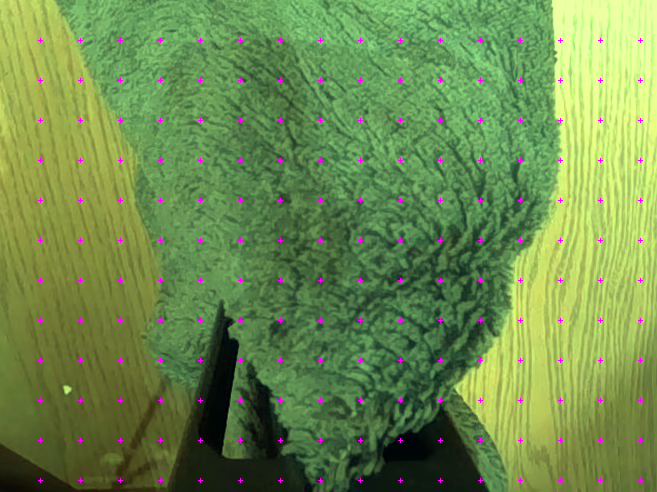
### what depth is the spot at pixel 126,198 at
45.5 cm

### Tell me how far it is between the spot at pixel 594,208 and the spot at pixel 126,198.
33.1 cm

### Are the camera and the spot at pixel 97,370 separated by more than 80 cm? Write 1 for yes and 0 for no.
0

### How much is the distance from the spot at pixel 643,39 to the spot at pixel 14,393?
51.4 cm

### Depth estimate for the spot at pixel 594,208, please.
50.2 cm

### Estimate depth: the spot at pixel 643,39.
46.1 cm

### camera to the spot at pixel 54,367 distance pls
49.4 cm

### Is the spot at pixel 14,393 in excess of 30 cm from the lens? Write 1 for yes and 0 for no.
1

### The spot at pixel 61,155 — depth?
43.9 cm

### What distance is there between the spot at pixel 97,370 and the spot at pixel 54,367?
3.3 cm

